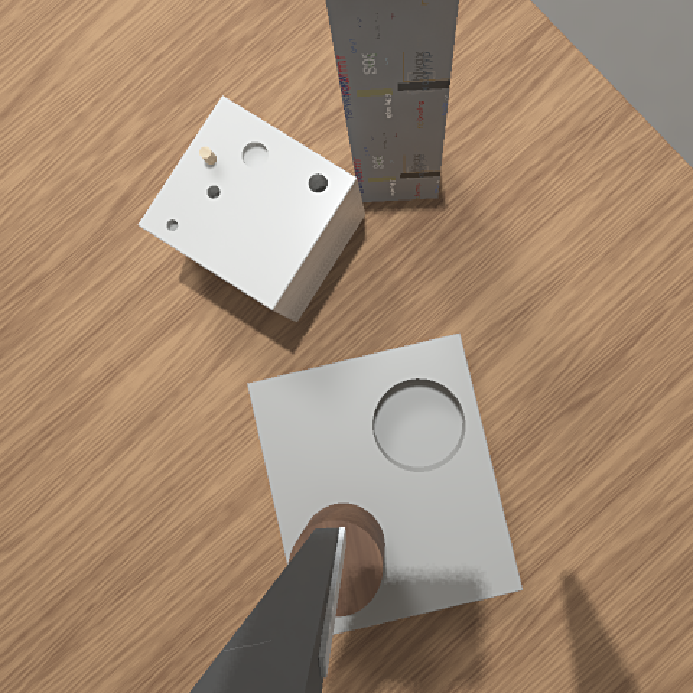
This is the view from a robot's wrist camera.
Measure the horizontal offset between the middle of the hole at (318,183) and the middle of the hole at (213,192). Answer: 5.1 centimetres
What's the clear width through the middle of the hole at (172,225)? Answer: 0.6 centimetres
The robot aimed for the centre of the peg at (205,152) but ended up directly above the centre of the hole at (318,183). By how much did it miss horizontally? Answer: 5.4 centimetres
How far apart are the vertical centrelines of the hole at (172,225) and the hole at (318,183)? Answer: 7.4 centimetres
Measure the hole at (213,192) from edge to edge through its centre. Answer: 0.7 centimetres
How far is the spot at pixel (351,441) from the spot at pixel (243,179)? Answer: 14.8 centimetres
